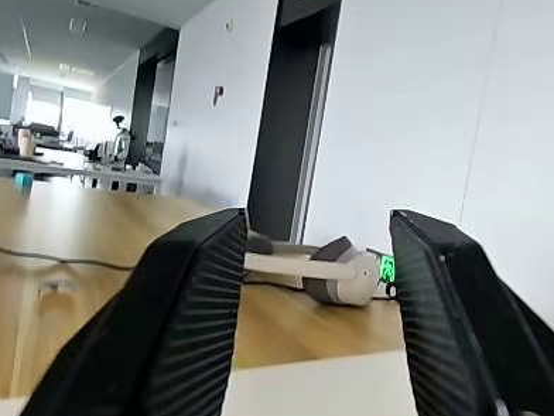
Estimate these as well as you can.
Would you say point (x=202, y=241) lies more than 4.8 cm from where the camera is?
Yes
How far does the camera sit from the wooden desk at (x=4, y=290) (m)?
It's about 0.578 m away.
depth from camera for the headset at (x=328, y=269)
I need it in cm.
Roughly 70.1 cm.
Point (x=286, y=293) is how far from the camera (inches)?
Approximately 29.1 in.
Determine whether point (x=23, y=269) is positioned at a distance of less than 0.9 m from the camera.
Yes
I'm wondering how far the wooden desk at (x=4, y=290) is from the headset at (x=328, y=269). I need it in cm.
Looks like 43.5 cm.
